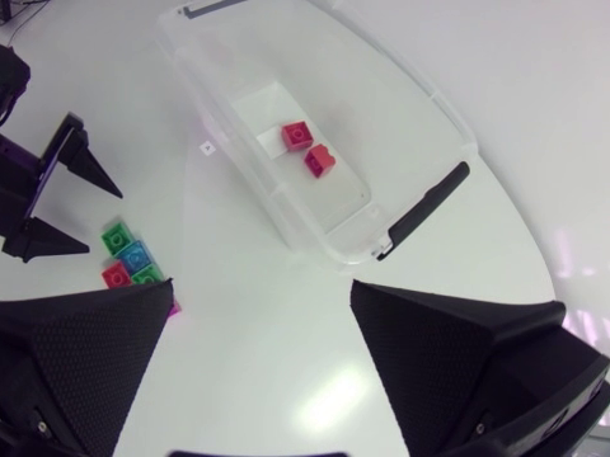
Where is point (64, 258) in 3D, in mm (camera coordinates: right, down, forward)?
(-310, 45, 279)

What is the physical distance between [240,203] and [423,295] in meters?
0.300

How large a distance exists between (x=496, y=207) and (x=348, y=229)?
0.308 m

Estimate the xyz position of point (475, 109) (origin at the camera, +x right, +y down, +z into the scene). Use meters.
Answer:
(0.313, -0.203, 0.420)

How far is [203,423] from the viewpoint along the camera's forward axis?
0.280 m

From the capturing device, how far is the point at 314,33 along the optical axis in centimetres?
28.7

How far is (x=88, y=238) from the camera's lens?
0.964 feet

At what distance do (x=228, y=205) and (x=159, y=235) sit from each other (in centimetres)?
9.3

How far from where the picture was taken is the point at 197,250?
324mm

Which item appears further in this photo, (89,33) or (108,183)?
(89,33)

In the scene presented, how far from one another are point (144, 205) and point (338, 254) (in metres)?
0.267

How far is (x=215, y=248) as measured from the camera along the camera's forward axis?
329 mm

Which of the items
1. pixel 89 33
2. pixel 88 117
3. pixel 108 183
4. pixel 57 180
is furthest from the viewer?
pixel 89 33

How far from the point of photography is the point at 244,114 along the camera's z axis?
1.228ft

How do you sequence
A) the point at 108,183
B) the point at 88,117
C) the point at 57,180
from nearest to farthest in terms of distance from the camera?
1. the point at 108,183
2. the point at 57,180
3. the point at 88,117

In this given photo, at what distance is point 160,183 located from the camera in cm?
33.0

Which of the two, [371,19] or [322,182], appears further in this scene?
[371,19]

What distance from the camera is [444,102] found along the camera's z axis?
0.752 ft

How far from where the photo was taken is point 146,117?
344 millimetres

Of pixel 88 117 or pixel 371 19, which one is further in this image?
pixel 371 19

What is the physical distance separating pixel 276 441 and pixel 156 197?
34.9 centimetres

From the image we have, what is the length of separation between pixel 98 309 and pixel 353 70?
0.323 m

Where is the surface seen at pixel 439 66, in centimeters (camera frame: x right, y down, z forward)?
(24.7, -27.7, 41.3)
